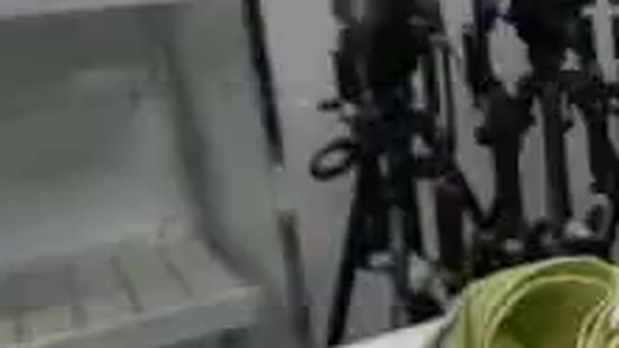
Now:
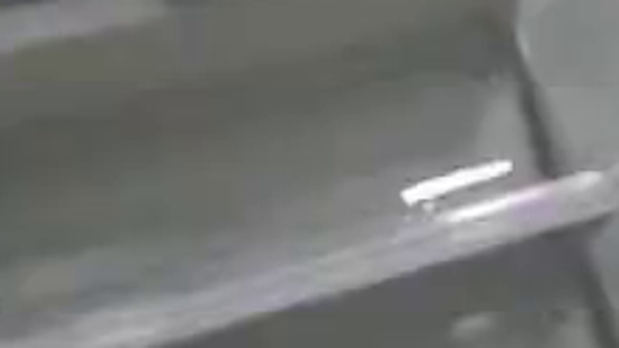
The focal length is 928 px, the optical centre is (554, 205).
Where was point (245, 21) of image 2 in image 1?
out of view
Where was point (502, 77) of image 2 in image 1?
out of view
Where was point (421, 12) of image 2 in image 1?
out of view
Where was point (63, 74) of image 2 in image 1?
out of view
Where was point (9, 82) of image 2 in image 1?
out of view
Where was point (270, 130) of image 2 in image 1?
out of view
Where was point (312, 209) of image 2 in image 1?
out of view
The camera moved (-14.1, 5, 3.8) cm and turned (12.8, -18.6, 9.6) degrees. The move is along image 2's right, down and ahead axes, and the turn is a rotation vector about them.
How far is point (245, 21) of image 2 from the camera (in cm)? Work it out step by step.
In image 1: out of view, so can't triangulate
Depth: about 107.7 cm
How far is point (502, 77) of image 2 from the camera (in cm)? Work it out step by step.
In image 1: out of view, so can't triangulate
Depth: about 142.9 cm
